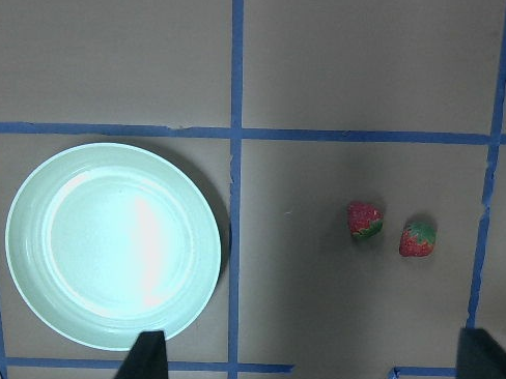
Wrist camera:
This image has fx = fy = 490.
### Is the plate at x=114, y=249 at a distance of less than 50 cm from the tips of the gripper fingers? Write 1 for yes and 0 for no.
1

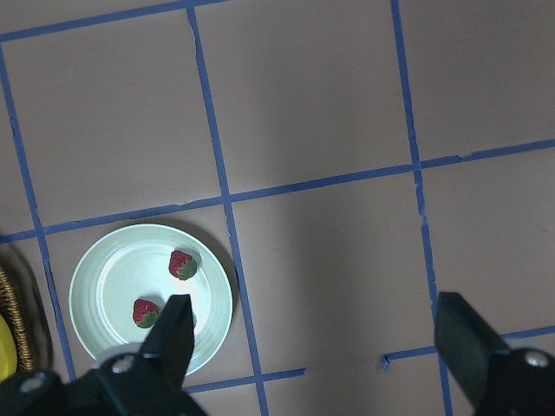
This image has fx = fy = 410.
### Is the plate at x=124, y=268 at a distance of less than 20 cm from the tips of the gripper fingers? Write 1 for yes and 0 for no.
0

